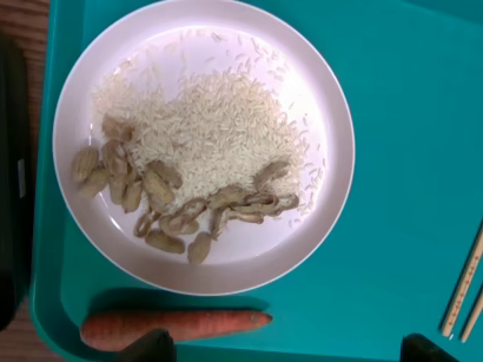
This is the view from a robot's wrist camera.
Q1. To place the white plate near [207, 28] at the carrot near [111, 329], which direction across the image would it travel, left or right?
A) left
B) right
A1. A) left

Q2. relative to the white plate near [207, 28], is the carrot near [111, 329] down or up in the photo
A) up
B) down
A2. B) down

